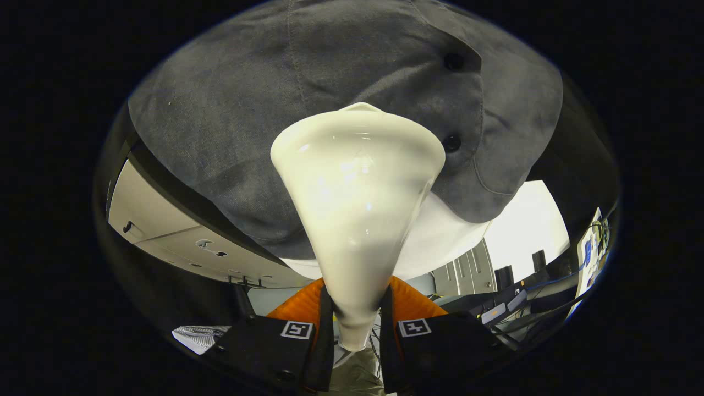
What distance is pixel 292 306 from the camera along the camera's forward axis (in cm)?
9.1

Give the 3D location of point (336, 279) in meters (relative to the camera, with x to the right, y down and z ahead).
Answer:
(-0.014, 0.060, 0.106)

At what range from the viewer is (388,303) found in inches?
3.80

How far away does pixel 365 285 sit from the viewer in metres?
0.10

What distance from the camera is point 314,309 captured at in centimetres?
9.1

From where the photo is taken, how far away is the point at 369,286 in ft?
0.34

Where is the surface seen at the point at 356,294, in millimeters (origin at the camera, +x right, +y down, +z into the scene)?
(-1, 71, 102)

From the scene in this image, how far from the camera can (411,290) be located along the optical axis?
0.365 feet

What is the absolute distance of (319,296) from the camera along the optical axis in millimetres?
109

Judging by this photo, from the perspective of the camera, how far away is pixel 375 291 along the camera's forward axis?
0.346 feet

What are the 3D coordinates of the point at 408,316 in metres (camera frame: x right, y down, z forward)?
(0.031, 0.079, 0.080)

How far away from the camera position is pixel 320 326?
0.07 meters
